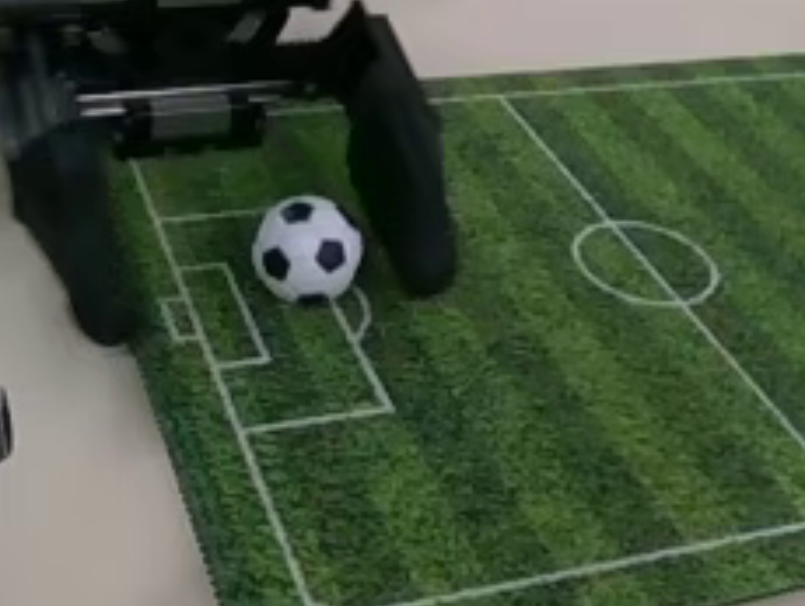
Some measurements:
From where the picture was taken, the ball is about 0.285 m away.
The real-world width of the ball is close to 0.023 m.
